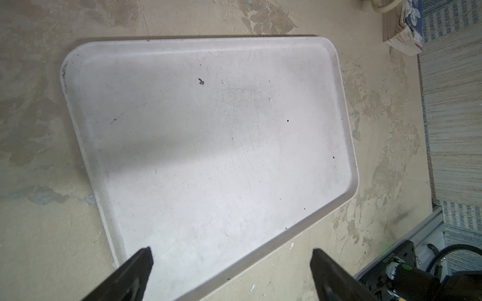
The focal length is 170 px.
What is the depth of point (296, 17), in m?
0.280
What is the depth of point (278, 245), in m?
0.235
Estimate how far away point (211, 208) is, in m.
0.207
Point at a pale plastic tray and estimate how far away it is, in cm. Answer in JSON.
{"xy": [213, 178], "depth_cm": 21.0}
